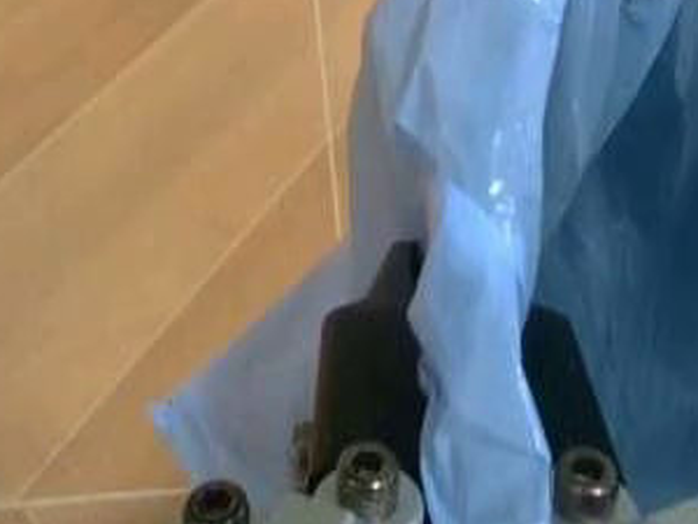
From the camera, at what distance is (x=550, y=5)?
10.9cm

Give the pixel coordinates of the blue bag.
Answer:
(466, 425)

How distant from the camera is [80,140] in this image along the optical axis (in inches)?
21.39

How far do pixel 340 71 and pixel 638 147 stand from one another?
434 millimetres

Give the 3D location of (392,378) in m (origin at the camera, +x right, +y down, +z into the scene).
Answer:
(0.006, 0.013, 0.107)

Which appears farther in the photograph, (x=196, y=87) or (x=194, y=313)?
(x=196, y=87)

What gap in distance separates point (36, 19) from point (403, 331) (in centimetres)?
54.9

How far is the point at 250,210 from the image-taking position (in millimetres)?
539

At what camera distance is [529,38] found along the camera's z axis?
0.106 metres

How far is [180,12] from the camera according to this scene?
1.993ft

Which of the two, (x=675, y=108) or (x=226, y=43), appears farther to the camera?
(x=226, y=43)

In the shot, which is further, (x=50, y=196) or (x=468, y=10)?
(x=50, y=196)

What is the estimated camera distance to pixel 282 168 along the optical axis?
21.98 inches

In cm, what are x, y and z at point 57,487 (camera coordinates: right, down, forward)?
(-16.9, 9.9, 44.1)

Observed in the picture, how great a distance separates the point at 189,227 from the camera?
20.74 inches

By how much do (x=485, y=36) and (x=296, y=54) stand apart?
0.512 meters

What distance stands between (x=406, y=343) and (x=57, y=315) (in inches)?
16.59

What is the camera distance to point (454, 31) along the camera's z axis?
10.9 cm
